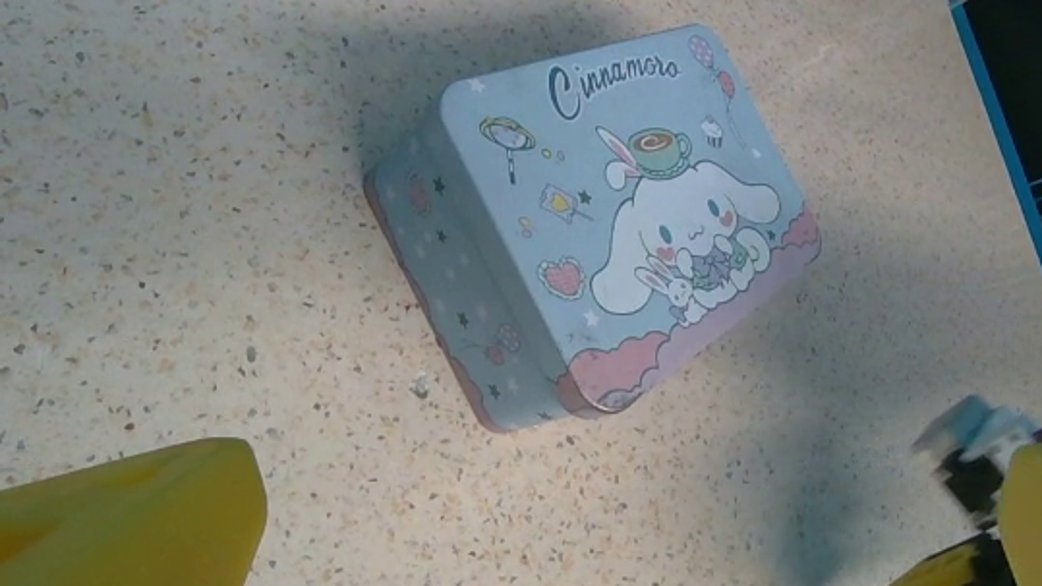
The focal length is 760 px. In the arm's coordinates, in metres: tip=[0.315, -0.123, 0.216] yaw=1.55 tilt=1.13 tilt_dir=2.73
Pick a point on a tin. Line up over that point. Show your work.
Tin: at (600, 244)
Going straight down, the gripper lands at: (217, 561)
Error right in the image ≈ 0.088 m
Error up in the image ≈ 0.108 m
Image right, in the arm's axes = (cos(yaw), sin(yaw)) = (cos(1.55), sin(1.55)) = (0.021, 1.000)
Image up, in the arm's axes = (-sin(yaw), cos(yaw)) = (-1.000, 0.021)
Move = error right × image right + error up × image up = 0.088 × (0.021, 1.000) + 0.108 × (-1.000, 0.021) = (-0.106, 0.090) m
Goal = tip + move = (0.315, -0.123) + (-0.106, 0.090) = (0.209, -0.033) m
Distance to move = √((-0.106)² + 0.090²) = 0.139 m
Lined up before the move (within 0.02 m)? 0.139 ≥ 0.02, so no
